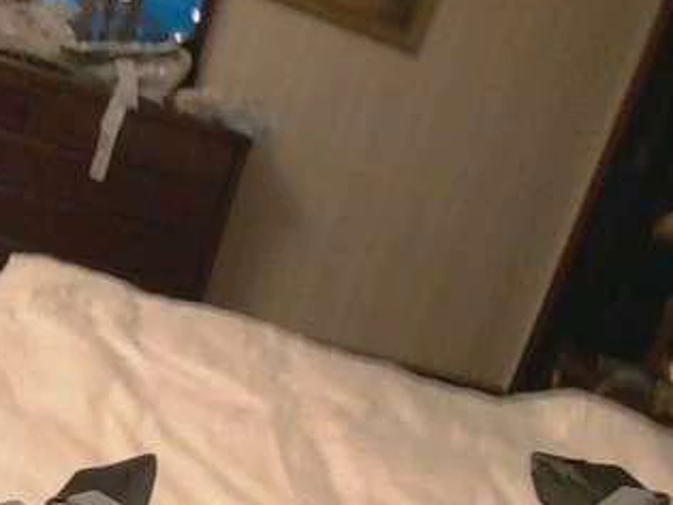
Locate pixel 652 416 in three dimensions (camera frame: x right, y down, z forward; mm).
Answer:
(821, 426, 2208)

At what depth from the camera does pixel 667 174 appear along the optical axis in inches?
142.21

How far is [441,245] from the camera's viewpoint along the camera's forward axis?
3811 mm

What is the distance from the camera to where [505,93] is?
12.177ft

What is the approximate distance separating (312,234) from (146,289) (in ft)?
2.932

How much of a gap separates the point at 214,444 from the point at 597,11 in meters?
3.228

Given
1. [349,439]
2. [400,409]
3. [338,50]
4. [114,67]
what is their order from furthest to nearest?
[338,50]
[114,67]
[400,409]
[349,439]

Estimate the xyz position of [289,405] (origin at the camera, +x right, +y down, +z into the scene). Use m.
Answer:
(-0.072, 0.232, 1.268)

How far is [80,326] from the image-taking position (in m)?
1.262

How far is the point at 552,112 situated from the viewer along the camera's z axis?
3779 mm

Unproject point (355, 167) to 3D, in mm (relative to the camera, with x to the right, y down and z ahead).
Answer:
(79, -362, 3641)

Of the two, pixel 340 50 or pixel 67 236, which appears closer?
pixel 67 236

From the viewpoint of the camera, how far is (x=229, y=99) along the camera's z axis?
9.928 feet

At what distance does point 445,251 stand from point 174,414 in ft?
9.243

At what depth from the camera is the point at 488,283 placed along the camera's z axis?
3.908 meters

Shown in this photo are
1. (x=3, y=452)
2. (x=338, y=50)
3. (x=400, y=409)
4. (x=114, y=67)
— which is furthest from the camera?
(x=338, y=50)

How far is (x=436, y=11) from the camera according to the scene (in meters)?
3.561

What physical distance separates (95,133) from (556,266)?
214.9 centimetres

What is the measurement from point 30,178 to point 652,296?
2.457 metres

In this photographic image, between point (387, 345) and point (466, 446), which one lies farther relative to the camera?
point (387, 345)

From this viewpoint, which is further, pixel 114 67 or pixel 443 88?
pixel 443 88

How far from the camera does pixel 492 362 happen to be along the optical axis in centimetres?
401.1

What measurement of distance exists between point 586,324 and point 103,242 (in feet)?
7.006
